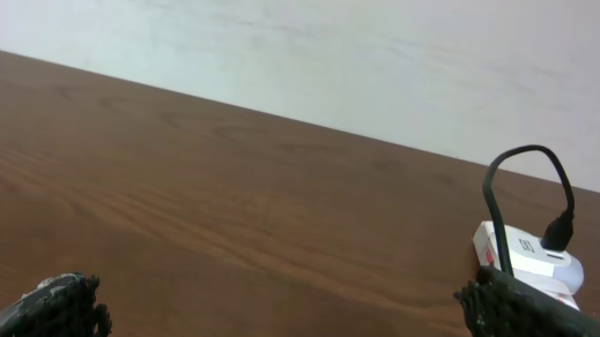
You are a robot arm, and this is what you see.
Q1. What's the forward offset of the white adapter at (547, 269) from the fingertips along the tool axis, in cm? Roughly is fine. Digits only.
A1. 17

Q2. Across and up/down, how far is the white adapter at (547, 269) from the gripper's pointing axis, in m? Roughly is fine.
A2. 0.23 right, 0.13 down

